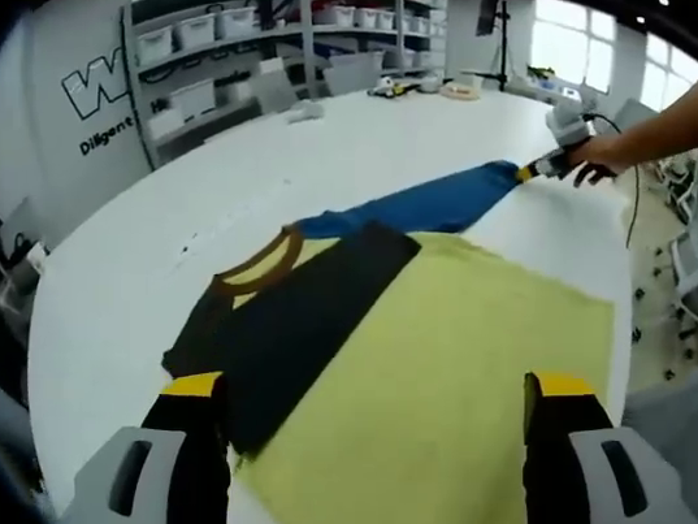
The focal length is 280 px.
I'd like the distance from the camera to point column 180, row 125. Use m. Around 1.500 meters
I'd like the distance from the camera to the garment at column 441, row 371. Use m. Around 0.216 meters
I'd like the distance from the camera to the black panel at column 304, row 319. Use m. Around 0.268 meters
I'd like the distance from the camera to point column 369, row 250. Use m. Around 0.333 meters
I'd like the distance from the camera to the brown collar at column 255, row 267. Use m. Around 0.331 meters
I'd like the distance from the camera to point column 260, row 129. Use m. Around 0.843 meters
